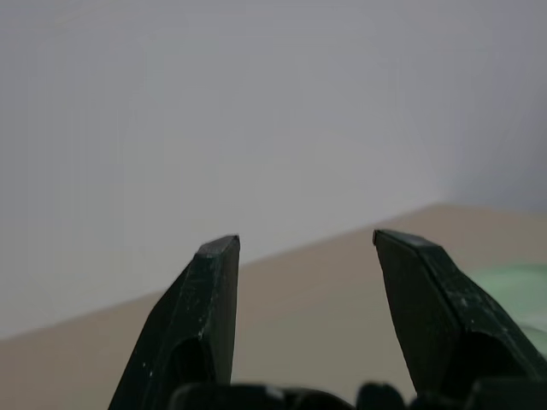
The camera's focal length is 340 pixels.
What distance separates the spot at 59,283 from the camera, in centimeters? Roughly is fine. 52 centimeters
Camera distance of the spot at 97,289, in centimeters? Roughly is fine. 55 centimeters
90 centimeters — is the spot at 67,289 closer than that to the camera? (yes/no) yes
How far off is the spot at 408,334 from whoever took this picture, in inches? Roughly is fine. 3 inches
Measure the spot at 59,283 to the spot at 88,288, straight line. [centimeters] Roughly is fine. 4 centimeters
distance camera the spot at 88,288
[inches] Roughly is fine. 21 inches
